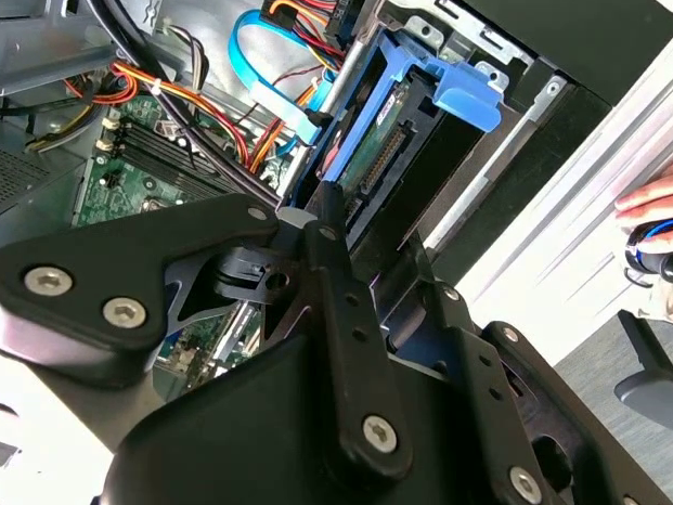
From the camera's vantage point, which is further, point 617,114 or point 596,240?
point 596,240

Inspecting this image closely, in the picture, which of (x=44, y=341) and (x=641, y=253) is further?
(x=641, y=253)

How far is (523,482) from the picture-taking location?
0.068 metres

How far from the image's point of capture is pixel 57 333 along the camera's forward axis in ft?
0.196

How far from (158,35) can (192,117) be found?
0.089m

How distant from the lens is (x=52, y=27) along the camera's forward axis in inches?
9.08

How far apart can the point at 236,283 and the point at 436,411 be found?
2.21 inches

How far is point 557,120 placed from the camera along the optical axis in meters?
0.181

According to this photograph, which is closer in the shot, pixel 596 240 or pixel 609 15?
pixel 609 15

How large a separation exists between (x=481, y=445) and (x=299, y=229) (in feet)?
0.238

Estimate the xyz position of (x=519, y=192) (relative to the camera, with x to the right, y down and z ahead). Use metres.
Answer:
(0.084, -0.028, 0.197)

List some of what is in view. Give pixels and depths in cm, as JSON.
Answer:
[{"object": "disk", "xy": [390, 132], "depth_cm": 13.9}, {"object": "motherboard", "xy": [150, 169], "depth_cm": 36.4}]

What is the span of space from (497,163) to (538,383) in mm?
122

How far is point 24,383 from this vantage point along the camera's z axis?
0.062 meters

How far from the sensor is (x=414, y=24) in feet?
0.578

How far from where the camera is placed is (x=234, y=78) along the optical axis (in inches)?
13.48

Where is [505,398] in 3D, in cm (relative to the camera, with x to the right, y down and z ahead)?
(3.4, 2.9, 8.6)

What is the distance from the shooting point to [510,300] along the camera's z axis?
44.4 centimetres
